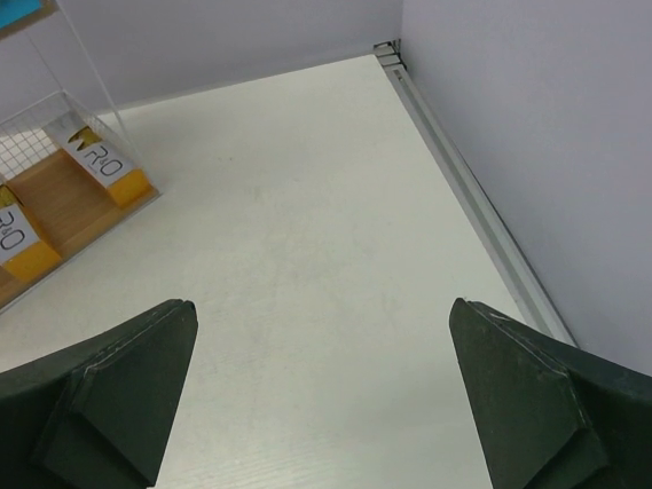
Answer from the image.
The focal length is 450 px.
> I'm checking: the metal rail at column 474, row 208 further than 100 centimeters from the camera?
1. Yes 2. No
2. No
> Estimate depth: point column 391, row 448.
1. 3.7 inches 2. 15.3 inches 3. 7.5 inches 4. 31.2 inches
2. 15.3 inches
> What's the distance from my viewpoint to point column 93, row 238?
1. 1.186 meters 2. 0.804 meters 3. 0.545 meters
3. 0.545 meters
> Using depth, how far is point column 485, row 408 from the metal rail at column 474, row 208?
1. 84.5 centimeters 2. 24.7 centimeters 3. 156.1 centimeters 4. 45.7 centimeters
4. 45.7 centimeters
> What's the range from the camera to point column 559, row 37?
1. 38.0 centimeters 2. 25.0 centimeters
1. 38.0 centimeters
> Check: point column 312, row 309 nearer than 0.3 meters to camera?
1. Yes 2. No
2. No
